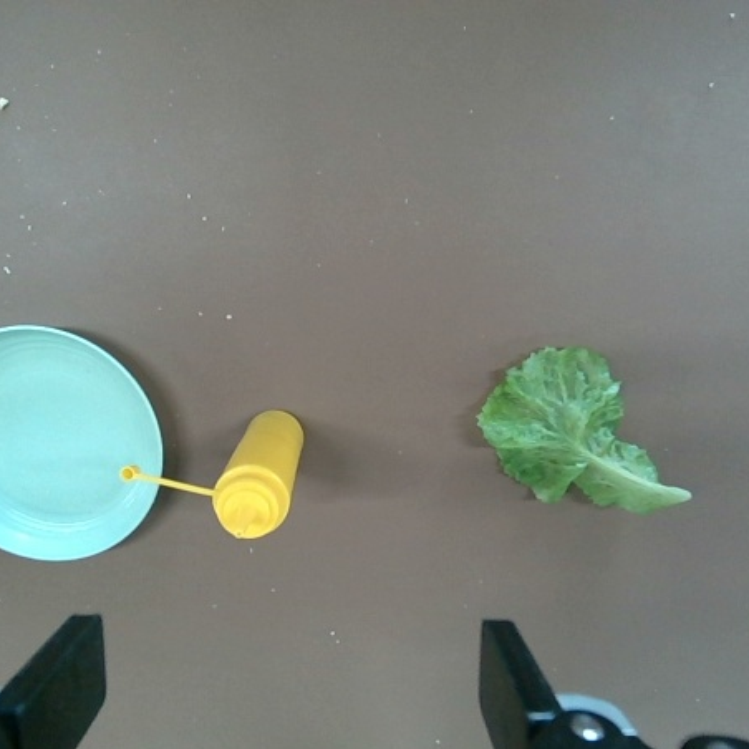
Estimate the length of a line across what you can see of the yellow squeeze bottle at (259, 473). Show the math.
Actual size ≈ 4.5 cm
Edge pixels: (230, 459), (293, 490)
Size in the image = √((293 − 230)² + (490 − 459)²) = 70 px
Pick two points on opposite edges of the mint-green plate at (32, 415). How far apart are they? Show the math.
Actual size ≈ 19.7 cm
Edge pixels: (40, 327), (40, 559)
Size in the image = 559 − 327 = 232 px
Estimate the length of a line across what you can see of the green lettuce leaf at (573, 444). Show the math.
Actual size ≈ 13.7 cm
Edge pixels: (522, 364), (611, 504)
Size in the image = √((611 − 522)² + (504 − 364)²) = 166 px
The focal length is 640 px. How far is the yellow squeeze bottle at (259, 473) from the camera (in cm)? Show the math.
Distance from the camera = focal length × actual size ÷ size in the image = 640 × 4.5 ÷ 70 = 41.1 cm
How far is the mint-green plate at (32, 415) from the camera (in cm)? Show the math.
Distance from the camera = focal length × actual size ÷ size in the image = 640 × 19.7 ÷ 232 = 54.3 cm
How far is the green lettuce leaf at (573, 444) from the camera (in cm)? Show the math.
Distance from the camera = focal length × actual size ÷ size in the image = 640 × 13.7 ÷ 166 = 52.8 cm
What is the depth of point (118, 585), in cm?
56.9
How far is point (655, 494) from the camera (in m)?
0.50
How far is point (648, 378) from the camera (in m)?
0.51
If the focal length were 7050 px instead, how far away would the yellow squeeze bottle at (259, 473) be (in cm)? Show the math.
Distance from the camera = focal length × actual size ÷ size in the image = 7050 × 4.5 ÷ 70 = 453.2 cm
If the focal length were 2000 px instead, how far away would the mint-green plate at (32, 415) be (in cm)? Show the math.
Distance from the camera = focal length × actual size ÷ size in the image = 2000 × 19.7 ÷ 232 = 169.8 cm
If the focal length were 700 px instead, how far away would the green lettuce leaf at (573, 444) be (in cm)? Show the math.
Distance from the camera = focal length × actual size ÷ size in the image = 700 × 13.7 ÷ 166 = 57.8 cm
